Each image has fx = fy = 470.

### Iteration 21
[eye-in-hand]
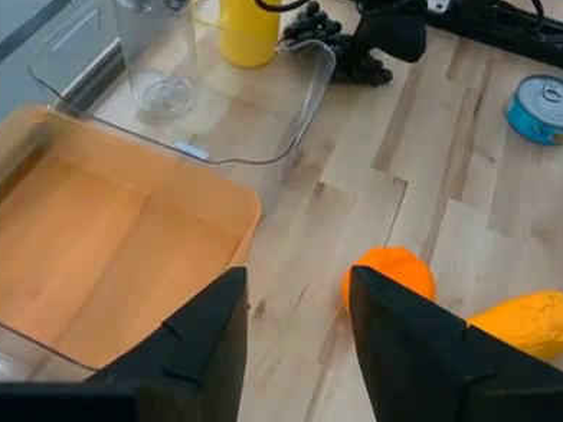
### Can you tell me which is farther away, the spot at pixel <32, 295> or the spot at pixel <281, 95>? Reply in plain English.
I think the spot at pixel <281, 95>.


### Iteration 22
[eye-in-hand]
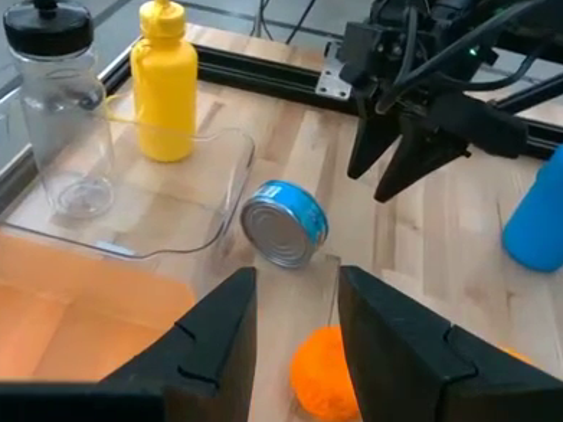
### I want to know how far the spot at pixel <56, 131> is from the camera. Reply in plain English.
40.9 centimetres or so.

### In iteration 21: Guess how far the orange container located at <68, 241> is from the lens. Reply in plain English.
Looks like 42.7 centimetres.

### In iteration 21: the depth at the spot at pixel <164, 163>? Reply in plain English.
About 41.7 centimetres from the camera.

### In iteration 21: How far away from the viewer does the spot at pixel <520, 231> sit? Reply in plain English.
The camera is 48.7 centimetres from the spot at pixel <520, 231>.

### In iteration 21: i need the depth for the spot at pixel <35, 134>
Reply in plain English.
44.2 centimetres.

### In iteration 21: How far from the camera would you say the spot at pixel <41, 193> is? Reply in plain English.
44.8 centimetres or so.

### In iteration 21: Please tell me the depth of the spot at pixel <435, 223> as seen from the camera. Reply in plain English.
48.1 centimetres, roughly.

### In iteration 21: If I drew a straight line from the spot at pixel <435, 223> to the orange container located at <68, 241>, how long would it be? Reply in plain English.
Around 36.0 centimetres, point to point.

